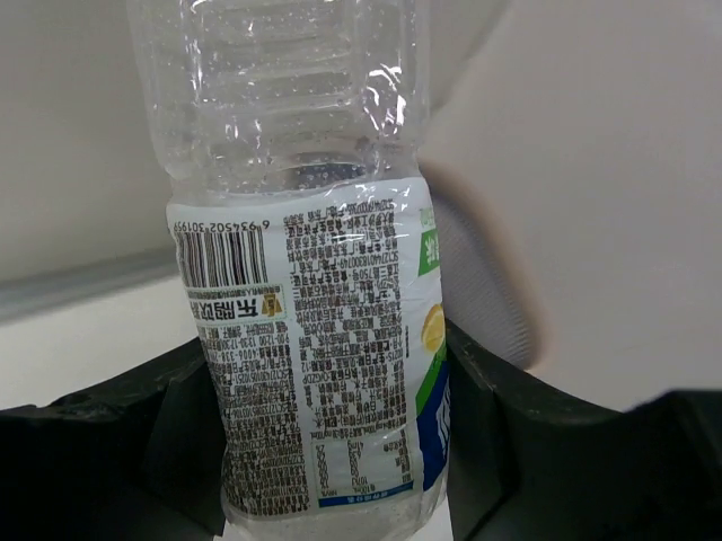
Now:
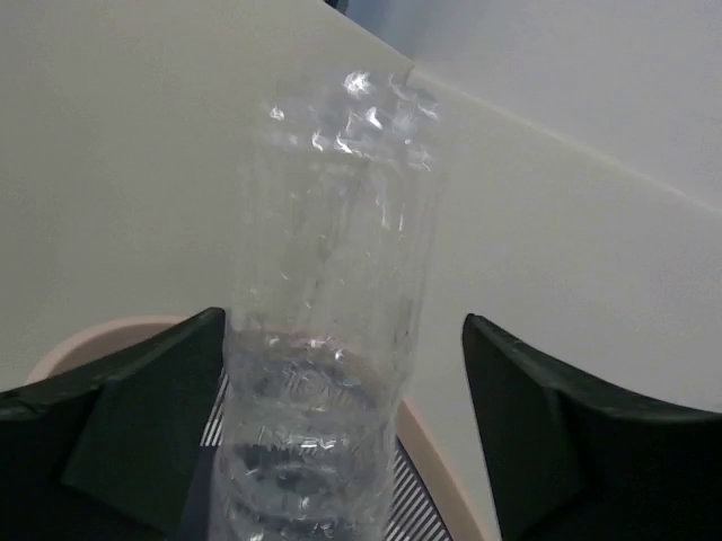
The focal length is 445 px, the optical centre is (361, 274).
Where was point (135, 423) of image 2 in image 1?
on the gripper
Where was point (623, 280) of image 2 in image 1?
[686, 170]
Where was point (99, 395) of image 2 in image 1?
on the gripper
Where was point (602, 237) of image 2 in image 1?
[680, 128]
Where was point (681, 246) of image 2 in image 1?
out of view
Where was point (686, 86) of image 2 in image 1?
out of view
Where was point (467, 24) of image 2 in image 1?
out of view
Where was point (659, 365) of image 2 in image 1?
[695, 246]
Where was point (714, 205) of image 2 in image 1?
out of view
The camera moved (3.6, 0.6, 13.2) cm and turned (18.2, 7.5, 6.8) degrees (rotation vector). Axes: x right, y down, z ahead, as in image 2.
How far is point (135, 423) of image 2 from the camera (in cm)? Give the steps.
In image 1: it moves with the camera, so can't triangulate
Depth by eye ≈ 9.3 cm
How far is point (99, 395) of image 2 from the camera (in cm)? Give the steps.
In image 1: it moves with the camera, so can't triangulate
Depth by eye ≈ 8.0 cm
